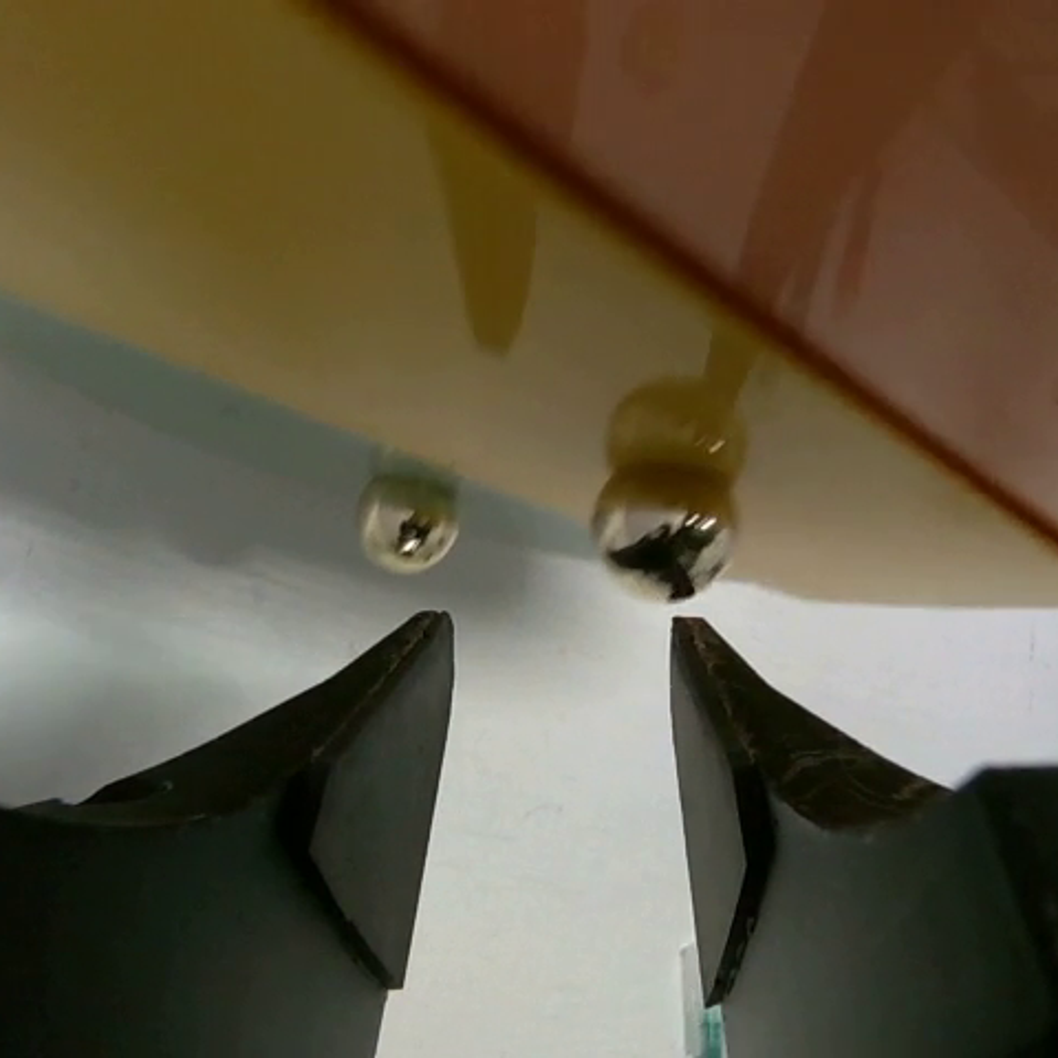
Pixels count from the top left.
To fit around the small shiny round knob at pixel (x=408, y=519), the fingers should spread 2 cm.
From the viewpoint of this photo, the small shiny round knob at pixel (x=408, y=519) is 19 cm away.
